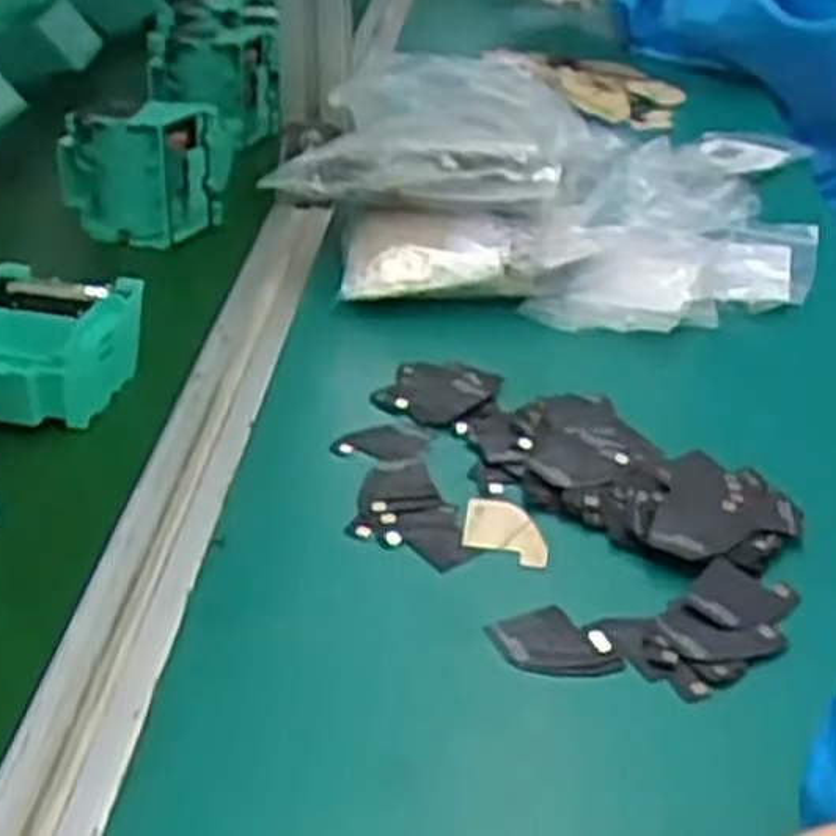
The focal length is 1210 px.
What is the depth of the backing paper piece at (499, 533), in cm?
46.7
